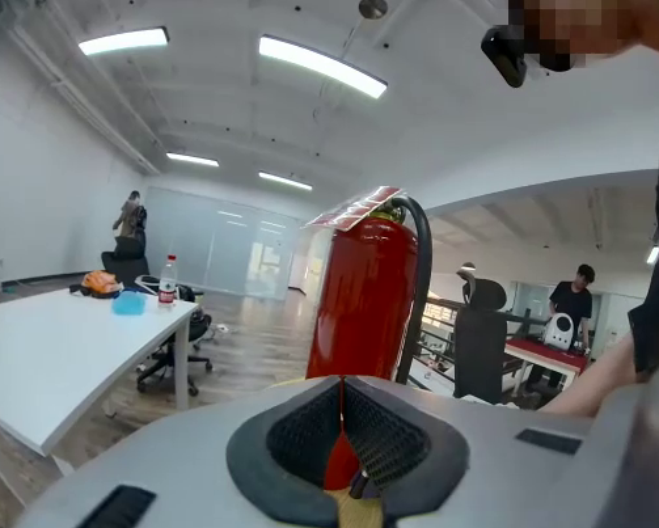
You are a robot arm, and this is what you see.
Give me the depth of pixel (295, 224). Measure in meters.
5.594 meters
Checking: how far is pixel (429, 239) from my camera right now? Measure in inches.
7.7 inches
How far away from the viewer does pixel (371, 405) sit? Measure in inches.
3.2 inches
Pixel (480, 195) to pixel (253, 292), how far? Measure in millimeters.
5228 millimeters
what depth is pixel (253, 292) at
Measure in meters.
5.169 meters
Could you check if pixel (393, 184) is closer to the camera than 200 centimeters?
nope
